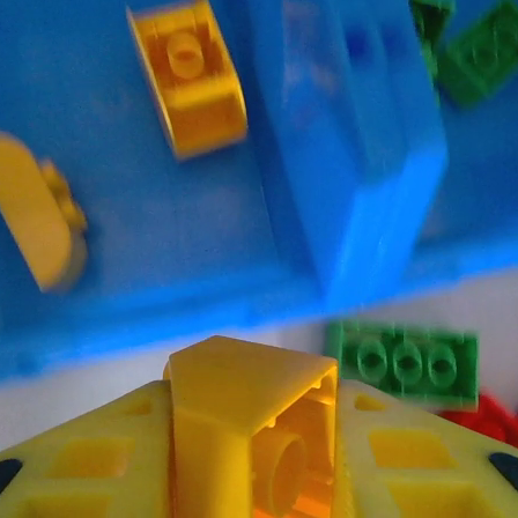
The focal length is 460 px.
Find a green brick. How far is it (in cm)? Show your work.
Position in the image: (409, 362)
Edge pixels: (334, 357), (477, 372)
Size in the image = √((477 − 334)² + (372 − 357)²) = 144 px
Real size ≈ 6.4 cm
Distance = focal length × real size / size in the image = 460 × 6.4 / 144 = 20.4 cm
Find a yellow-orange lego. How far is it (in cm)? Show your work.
Position in the image: (193, 79)
Edge pixels: (168, 7), (216, 148)
Size in the image = √((216 − 168)² + (148 − 7)²) = 149 px
Real size ≈ 5.9 cm
Distance = focal length × real size / size in the image = 460 × 5.9 / 149 = 18.2 cm
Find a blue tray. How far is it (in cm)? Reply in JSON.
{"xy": [296, 222], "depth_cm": 17.2}
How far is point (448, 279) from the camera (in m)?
0.168
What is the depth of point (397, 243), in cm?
13.6
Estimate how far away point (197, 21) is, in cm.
18.3
